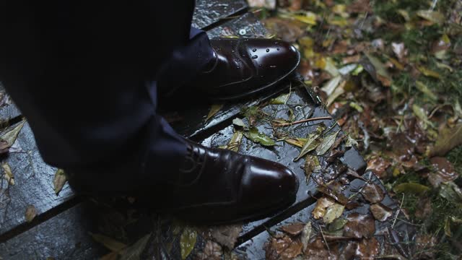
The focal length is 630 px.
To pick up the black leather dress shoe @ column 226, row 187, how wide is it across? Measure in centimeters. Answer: About 11.3 cm.
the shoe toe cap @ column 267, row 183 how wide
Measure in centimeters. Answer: About 8.9 cm.
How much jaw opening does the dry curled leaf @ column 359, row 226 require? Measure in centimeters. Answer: About 3.9 cm.
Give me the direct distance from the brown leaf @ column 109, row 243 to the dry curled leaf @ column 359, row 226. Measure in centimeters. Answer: About 40.5 cm.
